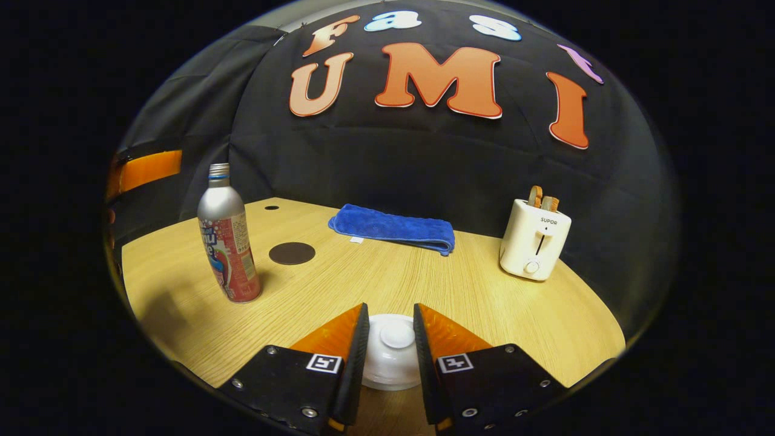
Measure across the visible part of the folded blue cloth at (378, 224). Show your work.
Real span ≈ 33.4 cm
Edges: (335, 215), (455, 240)
Apparent span = √((455 − 335)² + (240 − 215)²) = 123 px
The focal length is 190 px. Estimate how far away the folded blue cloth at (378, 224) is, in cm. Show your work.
Depth = focal length × real span ÷ apparent span = 190 × 33.4 ÷ 123 = 51.6 cm
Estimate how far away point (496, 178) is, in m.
0.463
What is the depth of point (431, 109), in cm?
44.5
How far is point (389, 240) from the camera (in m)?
0.482
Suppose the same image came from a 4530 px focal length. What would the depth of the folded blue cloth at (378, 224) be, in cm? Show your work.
Depth = focal length × real span ÷ apparent span = 4530 × 33.4 ÷ 123 = 1230.1 cm
